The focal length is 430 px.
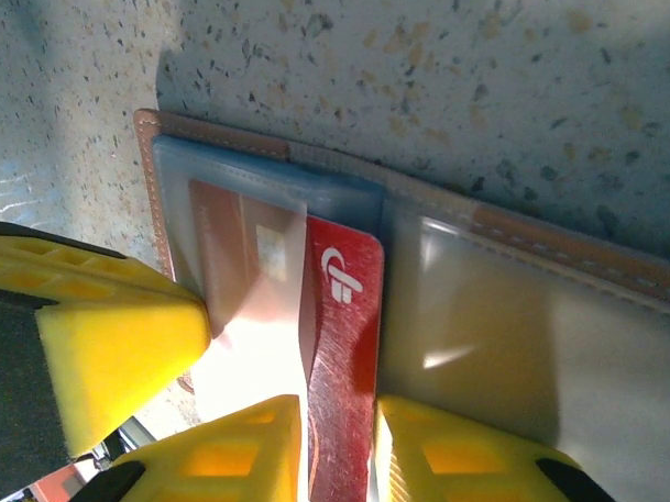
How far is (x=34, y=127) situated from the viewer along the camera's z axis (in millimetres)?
193

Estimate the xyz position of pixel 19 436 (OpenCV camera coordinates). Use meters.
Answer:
(-0.066, 0.039, 0.088)

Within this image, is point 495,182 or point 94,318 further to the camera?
point 94,318

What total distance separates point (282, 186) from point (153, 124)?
6.3 cm

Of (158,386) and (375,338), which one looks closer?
(375,338)

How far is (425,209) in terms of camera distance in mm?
72

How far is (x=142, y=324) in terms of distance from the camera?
99 millimetres

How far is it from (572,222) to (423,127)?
27mm

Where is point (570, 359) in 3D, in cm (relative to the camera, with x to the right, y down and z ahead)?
(3.6, 1.7, 6.5)

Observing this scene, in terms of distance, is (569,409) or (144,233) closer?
(569,409)

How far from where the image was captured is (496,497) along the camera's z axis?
57 millimetres

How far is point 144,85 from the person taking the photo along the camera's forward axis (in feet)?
0.395

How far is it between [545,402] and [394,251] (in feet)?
0.116

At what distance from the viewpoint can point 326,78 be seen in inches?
3.14

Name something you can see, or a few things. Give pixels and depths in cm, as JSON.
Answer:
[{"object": "red card", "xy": [346, 316], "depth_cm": 8.2}]

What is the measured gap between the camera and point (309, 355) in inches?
3.69

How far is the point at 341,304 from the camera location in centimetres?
8.2

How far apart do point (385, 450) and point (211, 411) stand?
0.086m
